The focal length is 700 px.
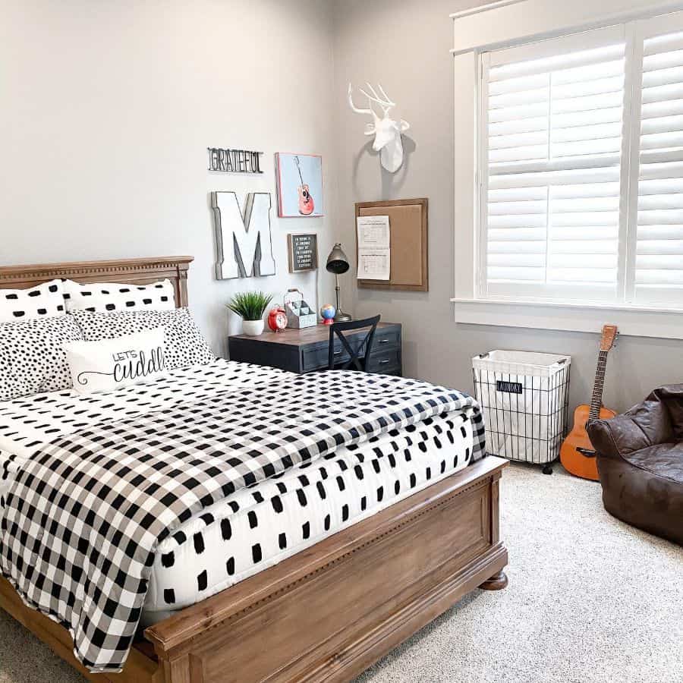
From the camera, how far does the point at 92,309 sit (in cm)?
333

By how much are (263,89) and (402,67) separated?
0.88 m

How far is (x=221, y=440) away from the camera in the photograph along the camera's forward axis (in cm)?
207

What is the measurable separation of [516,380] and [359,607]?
6.47ft

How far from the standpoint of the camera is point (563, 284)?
3920mm

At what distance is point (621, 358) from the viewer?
12.3 feet

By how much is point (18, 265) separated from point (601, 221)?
9.62 feet

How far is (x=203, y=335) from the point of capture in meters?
4.14

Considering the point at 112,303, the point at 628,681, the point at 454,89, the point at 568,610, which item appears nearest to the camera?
the point at 628,681

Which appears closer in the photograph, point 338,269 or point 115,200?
point 115,200

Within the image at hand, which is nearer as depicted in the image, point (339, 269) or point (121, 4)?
point (121, 4)

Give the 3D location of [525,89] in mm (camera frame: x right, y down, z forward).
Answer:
(1019, -1397, 3885)

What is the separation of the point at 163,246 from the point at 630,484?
2.66m

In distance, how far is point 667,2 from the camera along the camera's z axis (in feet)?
11.0

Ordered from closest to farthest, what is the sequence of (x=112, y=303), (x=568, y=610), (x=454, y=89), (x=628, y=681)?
(x=628, y=681) → (x=568, y=610) → (x=112, y=303) → (x=454, y=89)

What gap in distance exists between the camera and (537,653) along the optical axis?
2248mm

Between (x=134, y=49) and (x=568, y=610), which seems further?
(x=134, y=49)

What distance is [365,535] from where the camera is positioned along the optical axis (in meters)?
2.08

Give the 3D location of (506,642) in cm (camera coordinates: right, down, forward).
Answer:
(54, 99, 231)

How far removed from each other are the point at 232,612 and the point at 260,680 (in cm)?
27

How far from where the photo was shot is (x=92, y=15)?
3.49 metres

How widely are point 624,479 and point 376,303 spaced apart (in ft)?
7.18

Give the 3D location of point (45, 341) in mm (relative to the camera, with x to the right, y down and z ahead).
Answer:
(-1258, 2, 2977)
